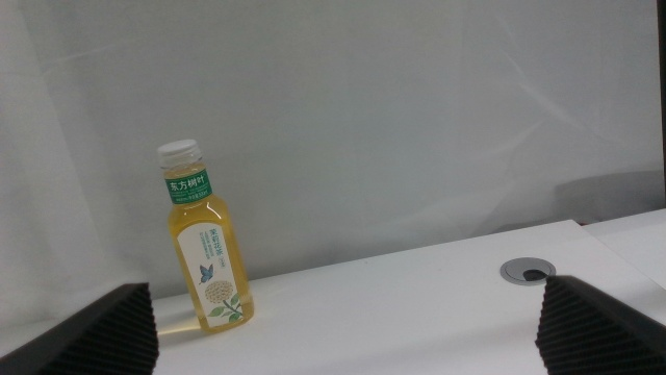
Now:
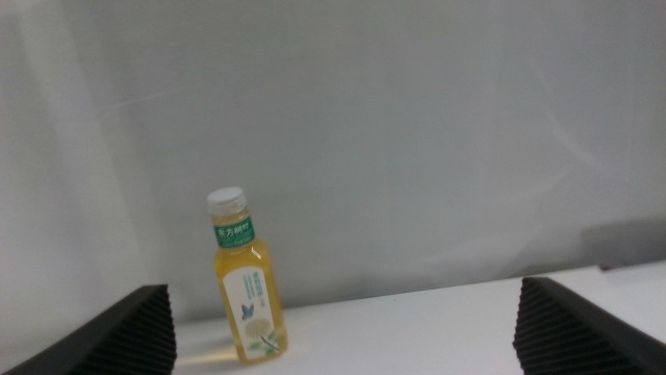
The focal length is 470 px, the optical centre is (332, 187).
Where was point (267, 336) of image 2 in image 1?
[230, 301]
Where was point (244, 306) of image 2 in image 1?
[202, 267]
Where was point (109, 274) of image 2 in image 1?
[61, 248]
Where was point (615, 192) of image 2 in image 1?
[587, 144]
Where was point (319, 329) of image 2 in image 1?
[287, 295]
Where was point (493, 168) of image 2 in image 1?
[462, 121]
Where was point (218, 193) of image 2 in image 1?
[169, 144]
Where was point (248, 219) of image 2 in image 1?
[203, 172]
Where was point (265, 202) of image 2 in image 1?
[226, 164]
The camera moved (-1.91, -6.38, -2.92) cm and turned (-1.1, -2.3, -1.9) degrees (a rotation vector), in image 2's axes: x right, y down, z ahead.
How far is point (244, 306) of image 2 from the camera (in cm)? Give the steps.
Same point in image 1: (202, 267)
Lens distortion: small
Corrected for the turn = (202, 267) rotated by (1.1, 2.3, 1.9) degrees = (220, 253)
Shift in y = 253 - 306 = -53 px
Pixels from centre = 253 - 187 = 66 px
Depth = (focal length · move down - pixels from centre · move ahead) / shift = (470 · (-6.38) - 66 · (-2.92)) / (-53) = (-2998.6 - (-192.72)) / (-53) = -2805.88 / (-53) = 52.9 cm
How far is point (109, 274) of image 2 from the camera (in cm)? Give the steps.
Same point in image 1: (61, 248)
Lens distortion: small
Corrected for the turn = (61, 248) rotated by (1.1, 2.3, 1.9) degrees = (84, 229)
Shift in y = 229 - 274 = -45 px
Pixels from centre = 229 - 187 = 42 px
Depth = (focal length · move down - pixels from centre · move ahead) / shift = (470 · (-6.38) - 42 · (-2.92)) / (-45) = (-2998.6 - (-122.64)) / (-45) = -2875.96 / (-45) = 63.9 cm
